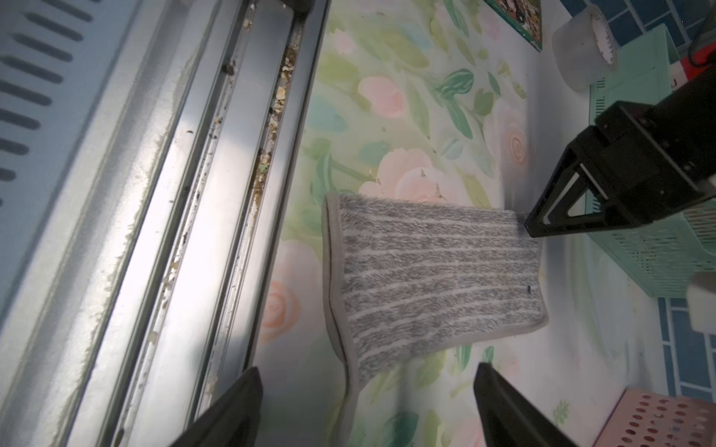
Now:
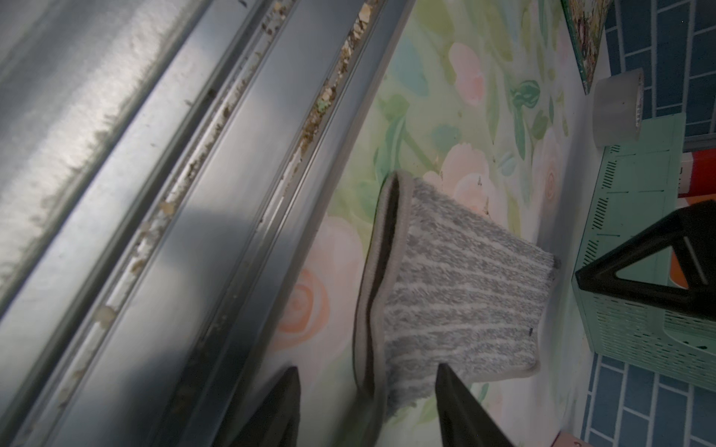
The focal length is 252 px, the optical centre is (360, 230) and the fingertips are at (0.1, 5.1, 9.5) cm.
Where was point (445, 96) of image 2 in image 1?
[364, 122]
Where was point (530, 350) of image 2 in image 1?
[534, 307]
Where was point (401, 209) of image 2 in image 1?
[332, 220]
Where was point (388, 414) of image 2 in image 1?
[365, 376]
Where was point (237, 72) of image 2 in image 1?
[200, 170]
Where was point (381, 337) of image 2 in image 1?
[343, 319]
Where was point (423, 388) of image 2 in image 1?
[394, 351]
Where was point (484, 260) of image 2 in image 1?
[440, 236]
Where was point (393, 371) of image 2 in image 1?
[364, 342]
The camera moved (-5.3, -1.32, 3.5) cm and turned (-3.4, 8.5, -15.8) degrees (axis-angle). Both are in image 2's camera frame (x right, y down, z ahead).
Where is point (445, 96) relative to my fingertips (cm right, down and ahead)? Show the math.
Same point in image 1: (364, 122)
Lens distortion: small
Corrected for the turn = (364, 122) rotated by (3.4, -8.5, 15.8) degrees = (359, 104)
Parallax in x = 359 - 445 = -86 px
Pixels from centre = 359 - 360 = -1 px
Depth = (focal length · move right - pixels from centre · move ahead) / parallax = (252 · (-5.3) - (-1) · 3.5) / (-86) = (-1335.6 - (-3.5)) / (-86) = -1332.1 / (-86) = 15.5 cm
Right of the camera ≈ 5.2 cm
Down from the camera ≈ -7.8 cm
Offset = (right, down, depth) - fingertips = (5.2, -7.8, 15.5) - (0.1, 5.1, 9.5) = (5.1, -12.9, 6.0) cm
Would closing now pinch that exact spot? no
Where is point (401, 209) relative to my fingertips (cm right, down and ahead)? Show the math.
Same point in image 1: (332, 220)
Lens distortion: small
Corrected for the turn = (332, 220) rotated by (3.4, -8.5, 15.8) degrees = (300, 192)
Parallax in x = 300 - 401 = -101 px
Pixels from centre = 300 - 360 = -60 px
Depth = (focal length · move right - pixels from centre · move ahead) / parallax = (252 · (-5.3) - (-60) · 3.5) / (-101) = (-1335.6 - (-210)) / (-101) = -1125.6 / (-101) = 11.1 cm
Right of the camera = (x - centre x) · depth / focal length = (401 - 360) · 11.1 / 252 = 1.8 cm
Down from the camera = (y - centre y) · depth / focal length = (209 - 230) · 11.1 / 252 = -0.9 cm
Offset = (right, down, depth) - fingertips = (1.8, -0.9, 11.1) - (0.1, 5.1, 9.5) = (1.7, -6.0, 1.6) cm
Would closing now pinch that exact spot? no
